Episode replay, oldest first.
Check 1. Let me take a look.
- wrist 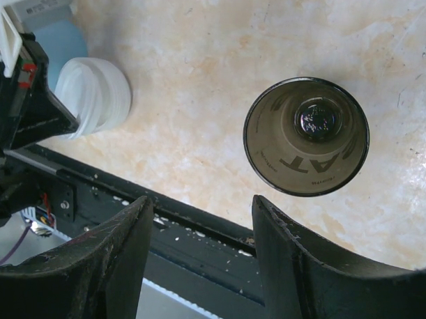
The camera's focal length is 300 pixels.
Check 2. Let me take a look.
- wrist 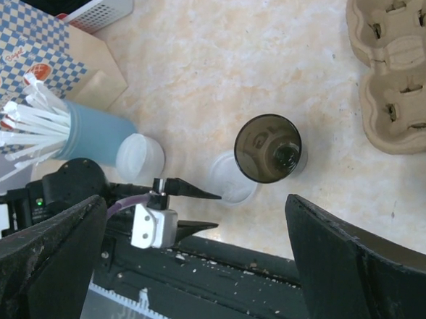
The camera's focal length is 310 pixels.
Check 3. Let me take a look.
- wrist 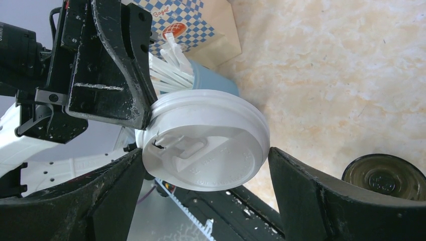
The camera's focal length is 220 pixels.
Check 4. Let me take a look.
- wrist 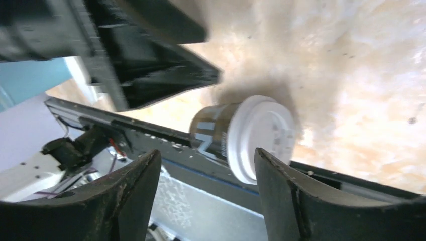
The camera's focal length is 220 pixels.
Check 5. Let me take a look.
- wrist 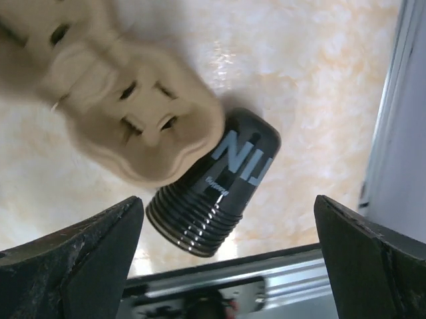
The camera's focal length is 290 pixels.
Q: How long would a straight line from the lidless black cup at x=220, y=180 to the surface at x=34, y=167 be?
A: 19.8 cm.
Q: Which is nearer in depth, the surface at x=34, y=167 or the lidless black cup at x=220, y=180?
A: The lidless black cup at x=220, y=180.
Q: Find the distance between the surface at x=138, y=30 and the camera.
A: 27.2 cm.
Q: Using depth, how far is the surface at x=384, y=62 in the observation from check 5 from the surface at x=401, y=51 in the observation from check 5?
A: 2.4 cm.
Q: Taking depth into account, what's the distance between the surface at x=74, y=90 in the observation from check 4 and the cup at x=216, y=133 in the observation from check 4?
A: 45.4 cm.
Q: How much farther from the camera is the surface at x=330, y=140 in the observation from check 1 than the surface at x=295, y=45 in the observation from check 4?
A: 9.7 cm.
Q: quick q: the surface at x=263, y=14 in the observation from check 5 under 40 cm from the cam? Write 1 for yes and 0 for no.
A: 1
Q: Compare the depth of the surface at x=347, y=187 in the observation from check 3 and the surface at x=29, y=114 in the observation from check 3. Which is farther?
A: The surface at x=29, y=114 in the observation from check 3.
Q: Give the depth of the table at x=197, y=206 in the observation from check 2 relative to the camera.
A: 54.6 cm.
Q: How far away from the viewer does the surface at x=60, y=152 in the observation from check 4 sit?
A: 46.1 cm.
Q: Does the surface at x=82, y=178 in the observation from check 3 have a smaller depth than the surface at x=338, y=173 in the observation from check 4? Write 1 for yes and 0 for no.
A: 1
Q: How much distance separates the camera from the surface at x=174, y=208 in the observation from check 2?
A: 57.0 cm.
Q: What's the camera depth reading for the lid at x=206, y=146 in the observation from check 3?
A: 14.0 cm.
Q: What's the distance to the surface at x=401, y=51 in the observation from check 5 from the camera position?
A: 32.4 cm.
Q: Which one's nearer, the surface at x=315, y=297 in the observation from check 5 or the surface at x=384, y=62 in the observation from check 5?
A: The surface at x=384, y=62 in the observation from check 5.
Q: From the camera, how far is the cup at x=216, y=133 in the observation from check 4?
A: 21.6 cm.
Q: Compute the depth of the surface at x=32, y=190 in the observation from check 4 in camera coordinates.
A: 40.5 cm.
